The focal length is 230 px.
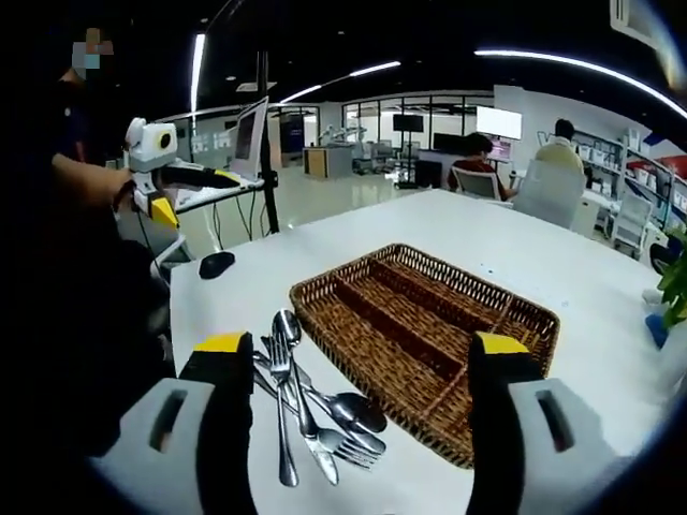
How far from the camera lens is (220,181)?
307 mm

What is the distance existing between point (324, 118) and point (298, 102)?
94.4 centimetres

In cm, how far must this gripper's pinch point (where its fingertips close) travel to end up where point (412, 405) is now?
15.9

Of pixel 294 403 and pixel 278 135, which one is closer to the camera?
pixel 294 403

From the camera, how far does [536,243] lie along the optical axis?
55.9 centimetres

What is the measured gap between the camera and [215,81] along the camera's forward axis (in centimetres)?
352.5

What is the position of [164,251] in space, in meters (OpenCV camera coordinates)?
(-0.761, 0.048, 0.669)

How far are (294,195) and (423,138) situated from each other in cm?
362.2

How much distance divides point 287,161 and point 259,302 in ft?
21.173

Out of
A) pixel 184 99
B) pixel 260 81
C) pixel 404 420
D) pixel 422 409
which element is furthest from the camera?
pixel 184 99

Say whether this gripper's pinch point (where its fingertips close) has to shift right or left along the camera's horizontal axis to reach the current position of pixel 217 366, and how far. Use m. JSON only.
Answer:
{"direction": "left", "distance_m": 0.068}

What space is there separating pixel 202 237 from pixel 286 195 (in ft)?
6.326

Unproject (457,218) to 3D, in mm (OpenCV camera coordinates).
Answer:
(359, -75, 744)

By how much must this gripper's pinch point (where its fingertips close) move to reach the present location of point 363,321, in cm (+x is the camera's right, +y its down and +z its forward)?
(0.0, 6.9, 20.2)

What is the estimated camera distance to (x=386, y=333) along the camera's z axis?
11.71 inches

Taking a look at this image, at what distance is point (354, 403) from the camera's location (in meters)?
0.208

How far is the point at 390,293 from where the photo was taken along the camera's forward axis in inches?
15.44

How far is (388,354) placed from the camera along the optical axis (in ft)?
0.896

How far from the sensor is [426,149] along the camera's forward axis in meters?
4.252

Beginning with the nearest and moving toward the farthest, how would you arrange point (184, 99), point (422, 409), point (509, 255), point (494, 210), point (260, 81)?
point (422, 409) → point (509, 255) → point (260, 81) → point (494, 210) → point (184, 99)

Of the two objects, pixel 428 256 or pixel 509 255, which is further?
pixel 509 255

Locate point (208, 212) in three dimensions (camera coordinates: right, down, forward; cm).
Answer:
(-256.1, -46.5, 335.9)

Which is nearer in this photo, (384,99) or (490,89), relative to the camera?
(490,89)

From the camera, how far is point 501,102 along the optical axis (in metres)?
4.032

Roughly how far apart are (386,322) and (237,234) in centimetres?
273.8

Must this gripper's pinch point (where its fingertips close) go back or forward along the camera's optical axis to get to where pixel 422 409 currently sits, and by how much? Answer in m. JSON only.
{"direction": "forward", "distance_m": 0.066}

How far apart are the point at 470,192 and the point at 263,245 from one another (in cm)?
181.7
